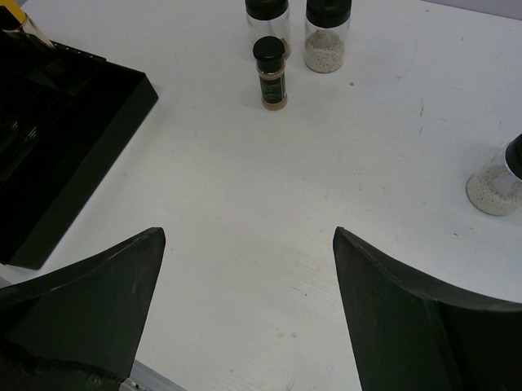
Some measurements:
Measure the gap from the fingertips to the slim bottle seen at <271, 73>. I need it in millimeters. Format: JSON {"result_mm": 336}
